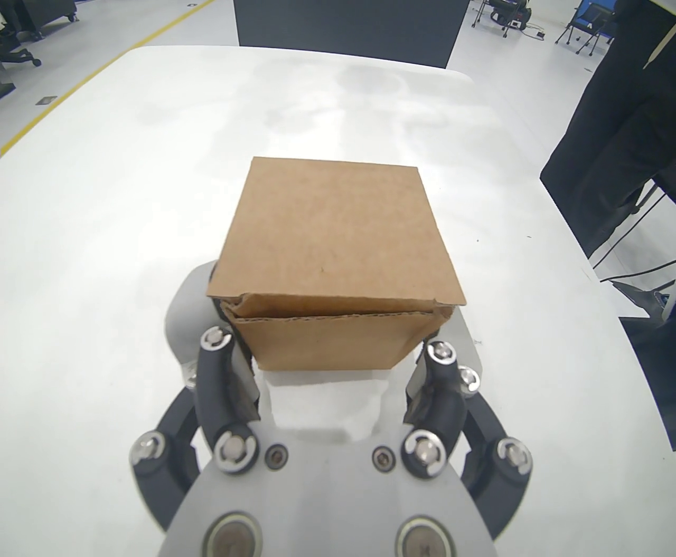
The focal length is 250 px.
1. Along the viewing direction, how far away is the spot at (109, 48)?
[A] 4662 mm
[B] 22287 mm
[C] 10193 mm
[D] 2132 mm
D
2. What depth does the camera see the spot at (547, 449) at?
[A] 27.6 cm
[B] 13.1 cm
B
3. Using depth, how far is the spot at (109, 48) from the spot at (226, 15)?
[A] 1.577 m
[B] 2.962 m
A
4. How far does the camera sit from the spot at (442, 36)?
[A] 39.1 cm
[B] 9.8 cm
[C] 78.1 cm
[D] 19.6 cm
C
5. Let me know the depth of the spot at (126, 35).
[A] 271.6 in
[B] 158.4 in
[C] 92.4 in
C
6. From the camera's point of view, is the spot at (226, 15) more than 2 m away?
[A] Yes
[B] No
A
